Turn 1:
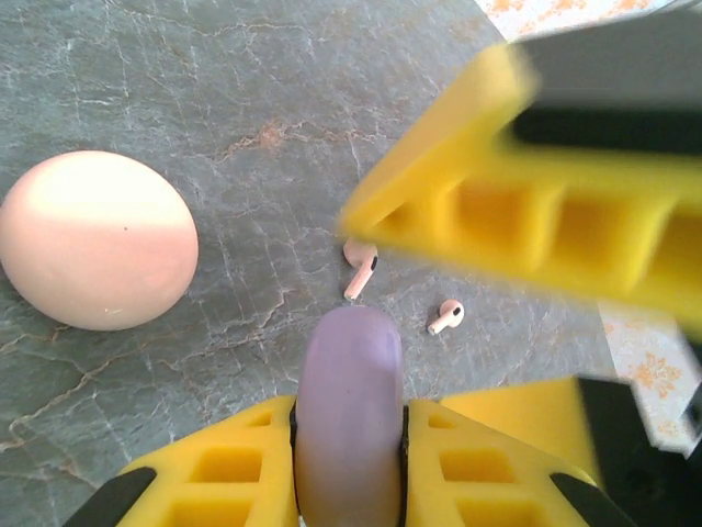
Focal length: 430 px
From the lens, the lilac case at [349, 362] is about 7.7 cm away.
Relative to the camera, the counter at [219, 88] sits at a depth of 18.1 cm.
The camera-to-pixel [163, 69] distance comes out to 16.3 cm.
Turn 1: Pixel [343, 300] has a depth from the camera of 20.2 cm.
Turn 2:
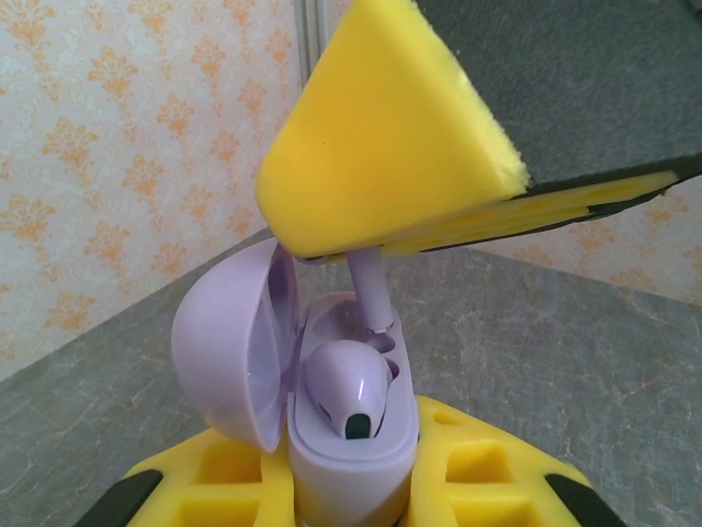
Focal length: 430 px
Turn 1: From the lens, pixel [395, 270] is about 24.1 cm away.
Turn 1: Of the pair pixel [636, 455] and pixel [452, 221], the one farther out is pixel [636, 455].
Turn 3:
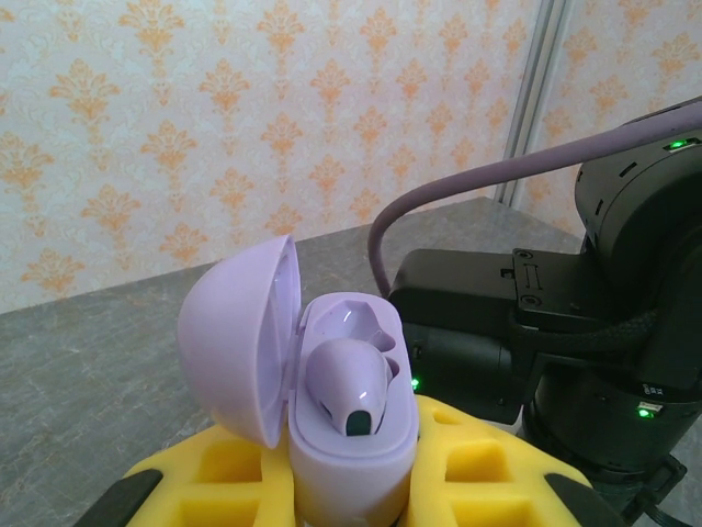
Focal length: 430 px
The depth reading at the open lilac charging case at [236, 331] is 6.4 cm.
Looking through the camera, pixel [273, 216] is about 61.0 cm away.
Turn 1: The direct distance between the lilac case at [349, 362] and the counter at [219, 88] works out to 14.9 cm.
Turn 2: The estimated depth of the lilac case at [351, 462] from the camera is 6.3 cm.
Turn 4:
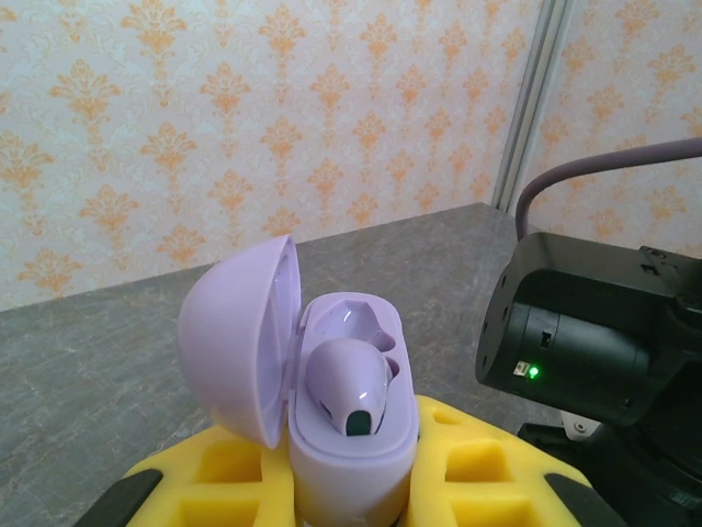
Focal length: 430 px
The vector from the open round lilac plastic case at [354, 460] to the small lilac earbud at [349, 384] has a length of 1.0 cm.
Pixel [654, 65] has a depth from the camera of 62.9 cm.
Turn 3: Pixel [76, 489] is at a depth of 30.7 cm.
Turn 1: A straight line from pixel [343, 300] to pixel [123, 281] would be 10.8 cm long.
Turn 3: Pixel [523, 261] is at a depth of 18.3 cm.
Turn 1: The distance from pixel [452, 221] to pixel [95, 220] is 9.2 cm.
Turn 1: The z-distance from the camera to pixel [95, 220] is 10.9 cm.
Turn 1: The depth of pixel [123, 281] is 11.1 cm.
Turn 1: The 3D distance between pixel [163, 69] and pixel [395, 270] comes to 14.7 cm.
